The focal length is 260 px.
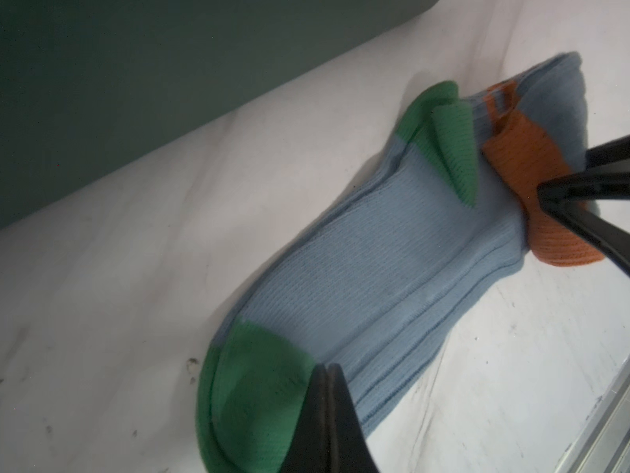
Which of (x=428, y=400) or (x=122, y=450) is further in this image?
(x=428, y=400)

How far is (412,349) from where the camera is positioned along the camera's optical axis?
0.13m

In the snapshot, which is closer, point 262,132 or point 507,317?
point 262,132

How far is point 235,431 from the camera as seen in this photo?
0.346ft

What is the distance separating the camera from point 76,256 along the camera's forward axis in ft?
0.32

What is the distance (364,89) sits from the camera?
0.429 feet

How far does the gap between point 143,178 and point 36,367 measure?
6.9 cm

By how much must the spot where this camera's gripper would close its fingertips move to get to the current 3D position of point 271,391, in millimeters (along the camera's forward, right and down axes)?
(13, -21, 9)

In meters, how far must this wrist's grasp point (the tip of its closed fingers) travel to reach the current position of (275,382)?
0.02

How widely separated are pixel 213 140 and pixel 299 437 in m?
0.10

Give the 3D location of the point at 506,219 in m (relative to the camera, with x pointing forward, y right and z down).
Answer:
(0.140, 0.106, -0.009)

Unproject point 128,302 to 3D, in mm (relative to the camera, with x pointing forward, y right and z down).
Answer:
(103, -69, 23)

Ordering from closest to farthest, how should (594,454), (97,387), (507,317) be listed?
(97,387) → (507,317) → (594,454)

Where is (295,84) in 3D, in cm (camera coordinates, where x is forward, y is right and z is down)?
(12.1, -0.8, -6.6)

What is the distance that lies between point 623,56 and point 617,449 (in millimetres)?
282

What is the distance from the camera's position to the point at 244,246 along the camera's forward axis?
0.375 ft

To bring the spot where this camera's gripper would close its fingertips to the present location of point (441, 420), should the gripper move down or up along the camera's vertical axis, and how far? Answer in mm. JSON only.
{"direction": "down", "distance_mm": 44}

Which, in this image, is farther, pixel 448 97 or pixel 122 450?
pixel 448 97

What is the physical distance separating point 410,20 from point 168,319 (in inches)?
7.11

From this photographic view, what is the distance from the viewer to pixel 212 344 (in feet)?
0.36

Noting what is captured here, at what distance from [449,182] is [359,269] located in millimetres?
65

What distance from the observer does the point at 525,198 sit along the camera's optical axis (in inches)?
5.37

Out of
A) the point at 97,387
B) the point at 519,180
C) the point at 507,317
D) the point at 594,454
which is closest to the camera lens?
the point at 97,387

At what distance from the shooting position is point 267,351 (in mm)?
110

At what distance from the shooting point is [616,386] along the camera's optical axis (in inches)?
7.35

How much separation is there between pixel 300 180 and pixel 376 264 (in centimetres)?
5.1

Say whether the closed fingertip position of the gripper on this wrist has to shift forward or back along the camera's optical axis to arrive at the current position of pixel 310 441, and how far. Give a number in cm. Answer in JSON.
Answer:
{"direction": "back", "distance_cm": 3.1}
